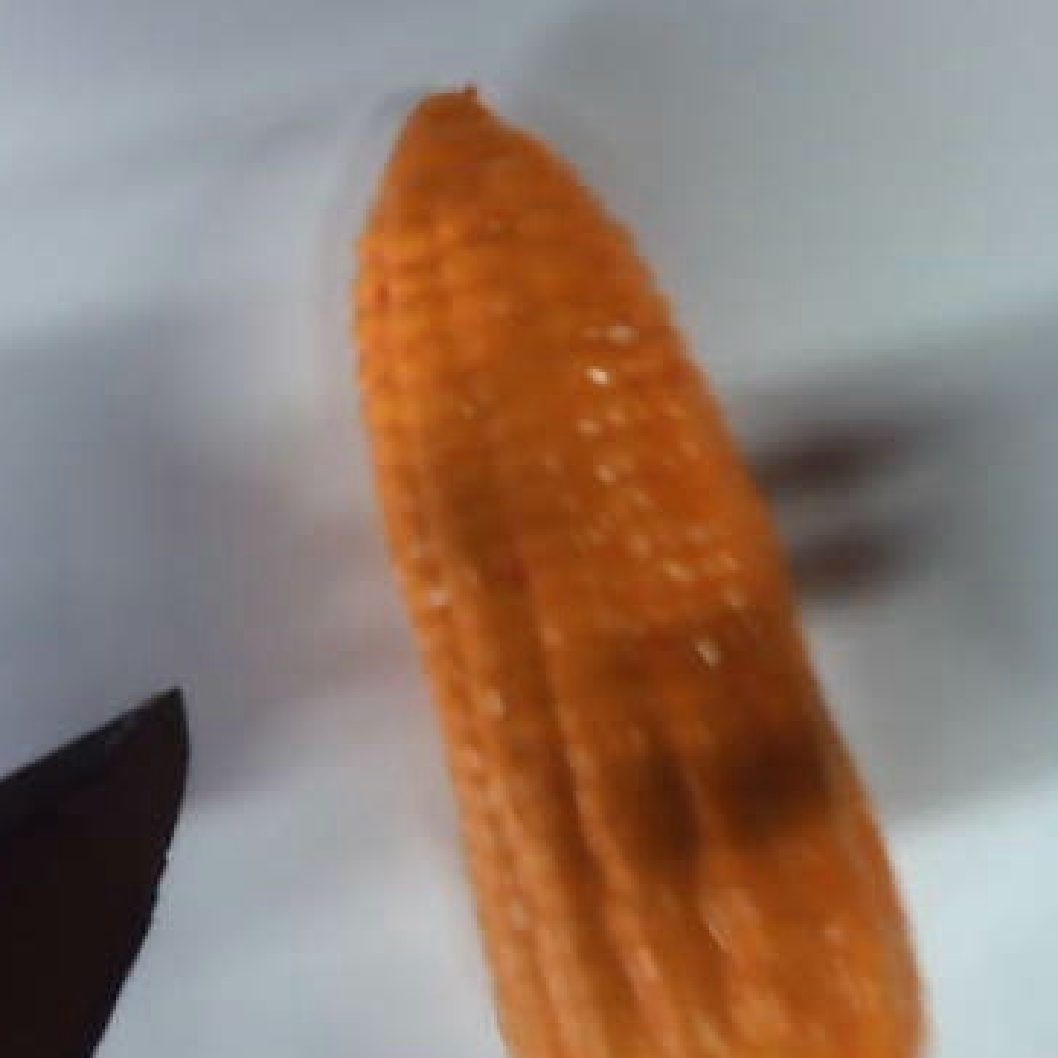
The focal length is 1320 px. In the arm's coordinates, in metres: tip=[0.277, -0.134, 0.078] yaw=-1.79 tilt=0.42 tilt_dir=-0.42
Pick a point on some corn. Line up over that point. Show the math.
Corn: at (588, 640)
Spot straight below the gripper: (637, 733)
Gap right in the picture ~ -0.005 m
Gap up in the picture ~ 0.009 m
Picture right, in the arm's axes = (cos(yaw), sin(yaw)) = (cos(-1.79), sin(-1.79)) = (-0.217, -0.976)
Picture up, in the arm's axes = (-sin(yaw), cos(yaw)) = (0.976, -0.217)
Move = gap right * picture right + gap up * picture up = -0.005 * (-0.217, -0.976) + 0.009 * (0.976, -0.217) = (0.010, 0.003) m
Goal = tip + move = (0.277, -0.134) + (0.010, 0.003) = (0.287, -0.131) m
Length of the move = sqrt(0.010**2 + 0.003**2) = 0.010 m
Lined up to begin with (within 0.02 m)? 0.010 < 0.02, so yes
